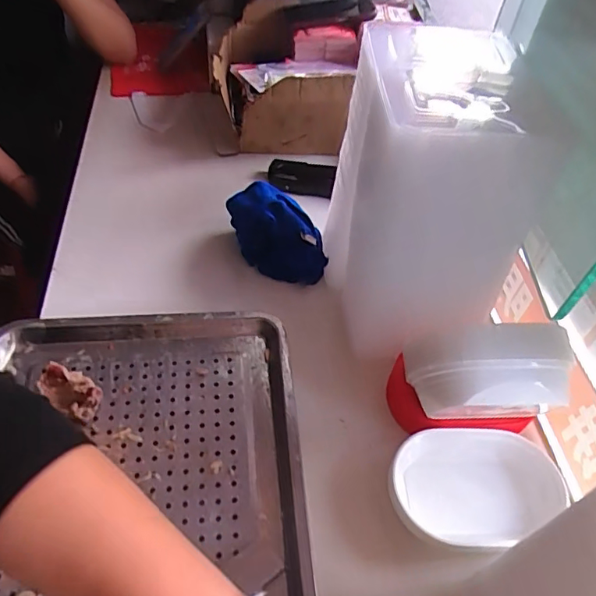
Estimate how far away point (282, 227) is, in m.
0.704
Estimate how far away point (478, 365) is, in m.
0.494
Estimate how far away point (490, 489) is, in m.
0.515
